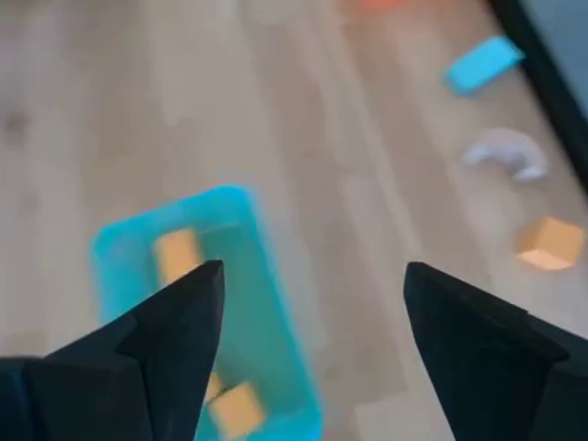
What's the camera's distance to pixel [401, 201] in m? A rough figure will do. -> 0.36
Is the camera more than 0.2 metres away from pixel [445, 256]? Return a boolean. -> true
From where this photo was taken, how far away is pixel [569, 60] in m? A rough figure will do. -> 0.40
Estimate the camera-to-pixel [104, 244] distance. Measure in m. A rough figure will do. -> 0.29
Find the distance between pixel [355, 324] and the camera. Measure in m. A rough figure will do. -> 0.33
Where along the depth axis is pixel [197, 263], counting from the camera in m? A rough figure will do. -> 0.32
